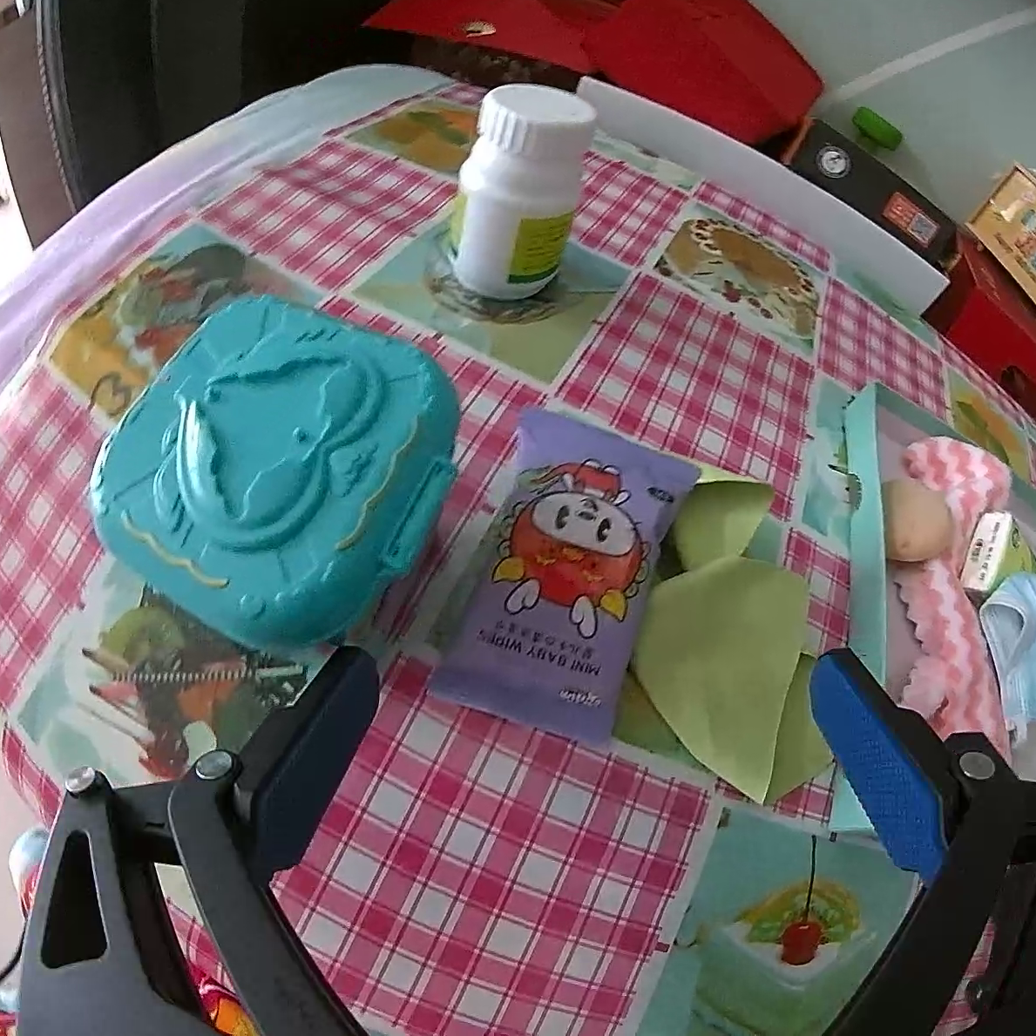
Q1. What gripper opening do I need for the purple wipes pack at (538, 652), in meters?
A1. 0.054 m

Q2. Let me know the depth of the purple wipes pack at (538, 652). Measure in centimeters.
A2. 16.6 cm

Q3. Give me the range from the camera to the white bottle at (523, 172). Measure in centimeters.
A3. 19.3 cm

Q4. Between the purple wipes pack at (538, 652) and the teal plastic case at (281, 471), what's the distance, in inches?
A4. 4.0 in

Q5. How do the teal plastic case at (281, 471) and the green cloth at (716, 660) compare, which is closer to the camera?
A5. the teal plastic case

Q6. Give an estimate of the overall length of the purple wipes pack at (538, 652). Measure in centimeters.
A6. 10.1 cm

